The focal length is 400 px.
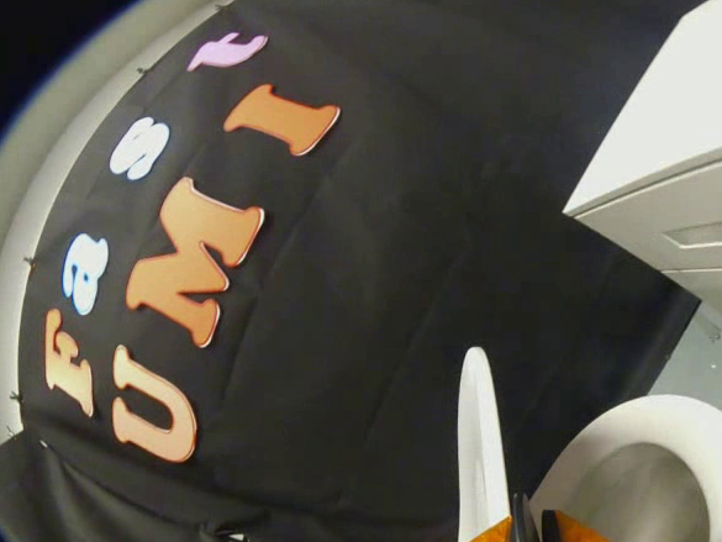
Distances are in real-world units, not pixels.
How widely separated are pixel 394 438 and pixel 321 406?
0.215m

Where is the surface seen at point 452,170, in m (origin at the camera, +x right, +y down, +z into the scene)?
(0.200, -0.281, 0.948)

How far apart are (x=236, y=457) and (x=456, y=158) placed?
1.055m

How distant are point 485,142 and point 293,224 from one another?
1.674ft

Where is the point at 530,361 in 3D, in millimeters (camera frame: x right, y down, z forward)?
(427, 262, 939)

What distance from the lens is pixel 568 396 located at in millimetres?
942

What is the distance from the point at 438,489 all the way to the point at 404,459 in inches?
6.38

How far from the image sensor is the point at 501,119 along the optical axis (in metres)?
0.936

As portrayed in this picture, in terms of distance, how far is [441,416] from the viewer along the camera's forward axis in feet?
3.147

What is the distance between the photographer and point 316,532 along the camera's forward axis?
3.375 ft

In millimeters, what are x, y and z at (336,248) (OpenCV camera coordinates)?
(-61, -61, 971)

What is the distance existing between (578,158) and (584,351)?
603mm

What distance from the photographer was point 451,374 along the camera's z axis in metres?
0.951

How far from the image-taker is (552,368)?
938 mm

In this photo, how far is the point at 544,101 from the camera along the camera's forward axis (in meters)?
0.920

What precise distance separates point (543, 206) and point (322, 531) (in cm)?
125.8

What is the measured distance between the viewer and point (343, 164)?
0.978 meters

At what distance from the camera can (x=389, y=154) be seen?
0.967 meters
